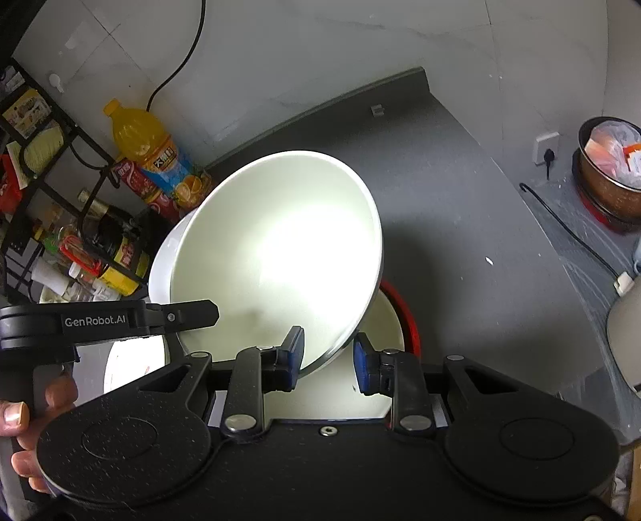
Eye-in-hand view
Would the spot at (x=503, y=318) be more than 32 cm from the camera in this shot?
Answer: no
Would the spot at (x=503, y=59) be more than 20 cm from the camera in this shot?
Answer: yes
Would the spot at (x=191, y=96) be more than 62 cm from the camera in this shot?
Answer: no
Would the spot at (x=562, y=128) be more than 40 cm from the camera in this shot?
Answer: yes
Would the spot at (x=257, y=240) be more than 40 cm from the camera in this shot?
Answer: no
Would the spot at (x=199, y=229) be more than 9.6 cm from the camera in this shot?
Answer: yes
